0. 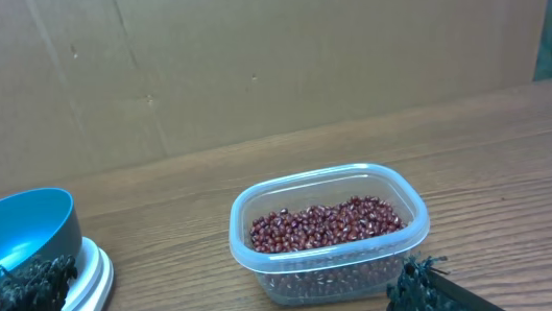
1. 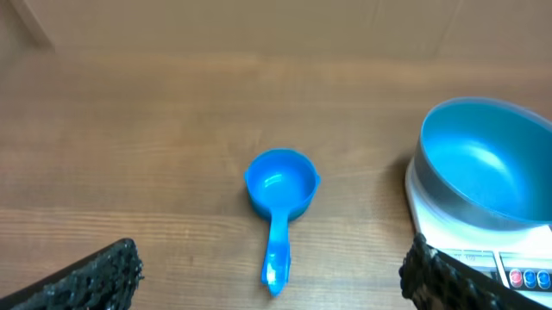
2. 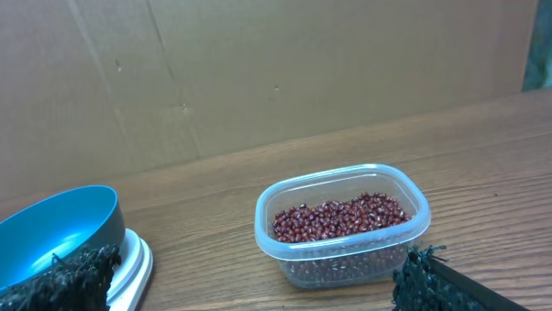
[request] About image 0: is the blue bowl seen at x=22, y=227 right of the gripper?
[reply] No
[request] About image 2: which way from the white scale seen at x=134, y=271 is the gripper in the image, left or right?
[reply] Right
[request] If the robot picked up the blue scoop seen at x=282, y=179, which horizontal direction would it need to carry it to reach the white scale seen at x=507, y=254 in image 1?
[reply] Right
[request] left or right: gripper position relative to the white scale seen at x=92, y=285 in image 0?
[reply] Right
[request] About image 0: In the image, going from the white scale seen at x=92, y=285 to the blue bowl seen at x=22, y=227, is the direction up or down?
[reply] Up
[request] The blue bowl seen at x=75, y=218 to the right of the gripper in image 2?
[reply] No
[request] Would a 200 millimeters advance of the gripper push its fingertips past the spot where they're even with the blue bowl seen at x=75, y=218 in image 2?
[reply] No
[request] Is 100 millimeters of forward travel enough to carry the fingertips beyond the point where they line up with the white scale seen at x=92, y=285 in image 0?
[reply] No
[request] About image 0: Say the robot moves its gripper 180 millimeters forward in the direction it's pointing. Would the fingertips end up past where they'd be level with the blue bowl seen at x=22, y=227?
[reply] No
